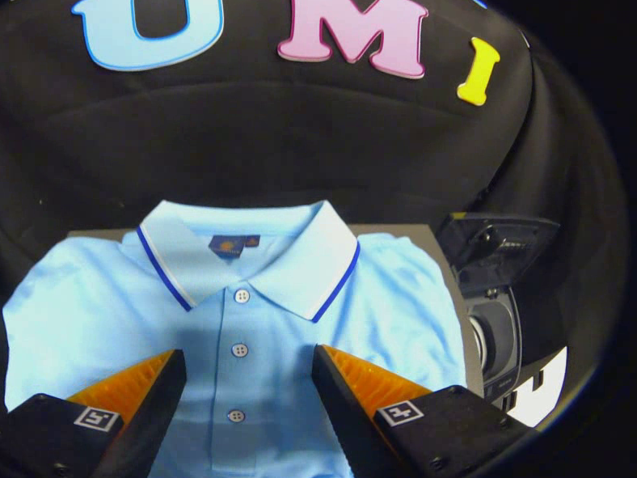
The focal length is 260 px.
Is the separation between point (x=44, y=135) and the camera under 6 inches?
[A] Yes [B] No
[B] No
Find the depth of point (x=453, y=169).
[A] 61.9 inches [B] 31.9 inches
[B] 31.9 inches
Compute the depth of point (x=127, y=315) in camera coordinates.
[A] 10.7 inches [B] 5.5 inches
[B] 5.5 inches
